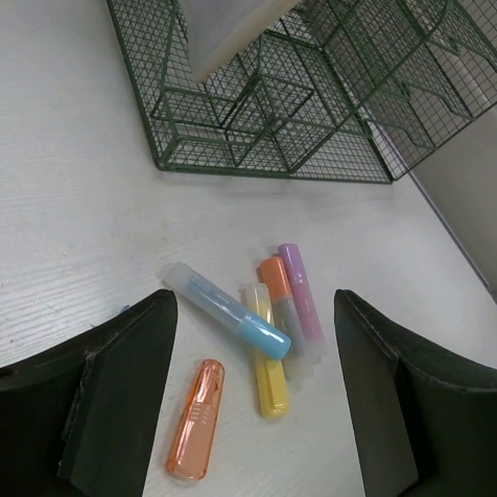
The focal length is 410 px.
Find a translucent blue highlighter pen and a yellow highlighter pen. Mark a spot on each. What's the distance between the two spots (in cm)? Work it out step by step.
Translucent blue highlighter pen: at (252, 329), depth ~ 33.3 cm
Yellow highlighter pen: at (273, 389), depth ~ 33.1 cm
Difference in the image plane ~ 5.2 cm
Depth difference = 33.3 - 33.1 = 0.2 cm
Straight-line distance = sqrt(difference in the image plane**2 + depth difference**2) = sqrt(5.2**2 + 0.2**2) = 5.2 cm
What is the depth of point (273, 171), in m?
0.486
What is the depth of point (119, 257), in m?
0.328
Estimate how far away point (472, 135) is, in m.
0.684
